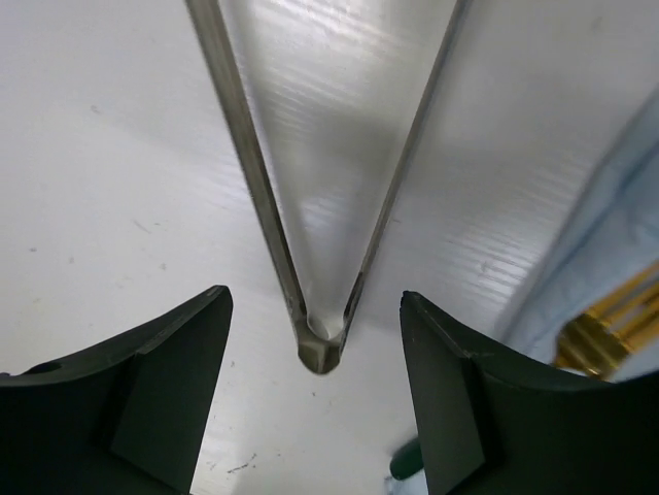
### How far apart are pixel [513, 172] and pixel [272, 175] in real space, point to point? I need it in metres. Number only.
0.098

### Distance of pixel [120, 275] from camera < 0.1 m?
no

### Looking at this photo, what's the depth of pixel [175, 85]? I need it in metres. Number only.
0.163

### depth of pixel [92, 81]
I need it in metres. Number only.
0.169

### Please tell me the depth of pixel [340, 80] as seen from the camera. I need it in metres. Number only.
0.151

